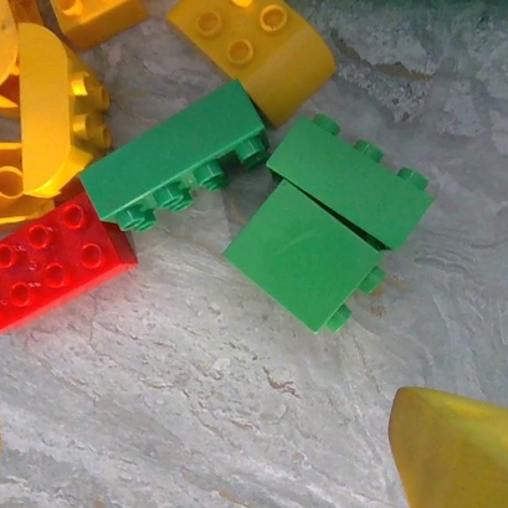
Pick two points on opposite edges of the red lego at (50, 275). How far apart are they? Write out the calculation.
Real size: about 3.2 cm
Edge pixels: (23, 228), (65, 301)
Size in pixels = sqrt((65 - 23)^2 + (301 - 228)^2) = 84 px
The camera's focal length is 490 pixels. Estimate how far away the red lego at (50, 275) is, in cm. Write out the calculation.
Depth = focal length * real size / size in pixels = 490 * 3.2 / 84 = 18.7 cm
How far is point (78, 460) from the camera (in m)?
0.197
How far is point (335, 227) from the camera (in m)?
0.149
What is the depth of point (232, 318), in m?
0.186
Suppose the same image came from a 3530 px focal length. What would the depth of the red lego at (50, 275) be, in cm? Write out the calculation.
Depth = focal length * real size / size in pixels = 3530 * 3.2 / 84 = 134.5 cm
